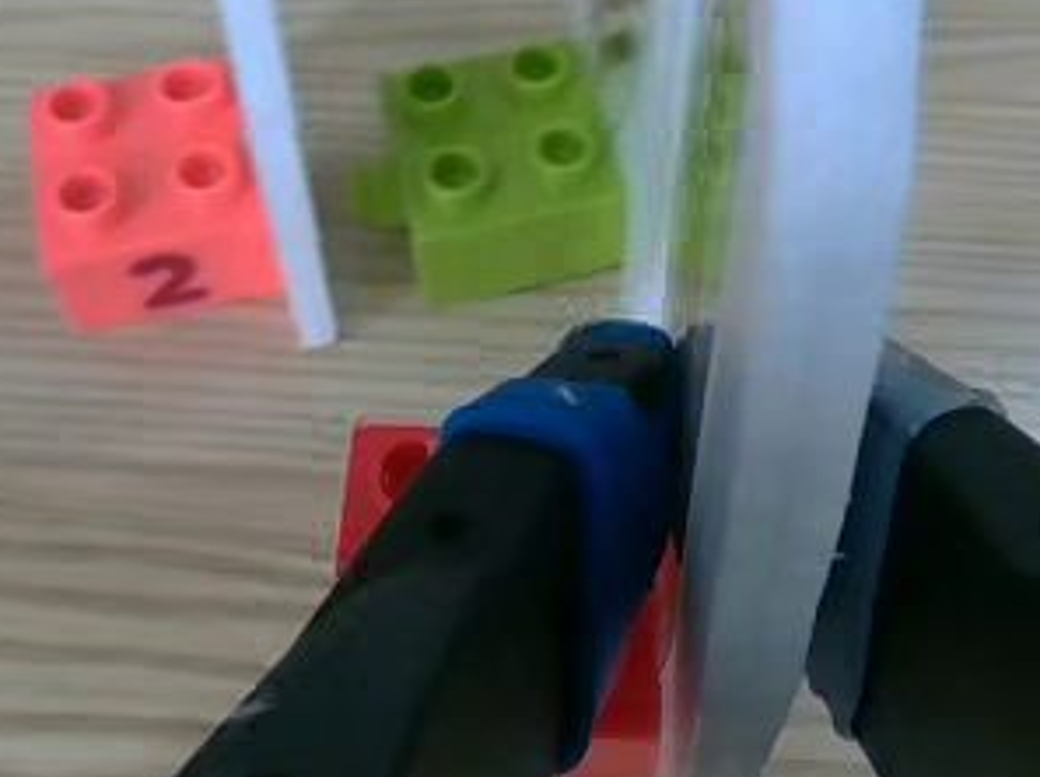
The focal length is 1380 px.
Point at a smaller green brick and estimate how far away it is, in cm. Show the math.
Location: (502, 183)
Edge pixels: (459, 60), (508, 289)
Span in the image = √((508 - 459)² + (289 - 60)²) = 234 px
True span ≈ 3.4 cm
Distance from the camera = focal length × true span / span in the image = 1380 × 3.4 / 234 = 20.1 cm
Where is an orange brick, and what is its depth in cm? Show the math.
Location: (145, 183)
Edge pixels: (125, 77), (169, 308)
Span in the image = √((169 - 125)² + (308 - 77)²) = 235 px
True span ≈ 3.3 cm
Distance from the camera = focal length × true span / span in the image = 1380 × 3.3 / 235 = 19.4 cm
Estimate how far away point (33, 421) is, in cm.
19.5
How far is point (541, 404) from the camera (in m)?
0.131
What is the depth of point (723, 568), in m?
0.107
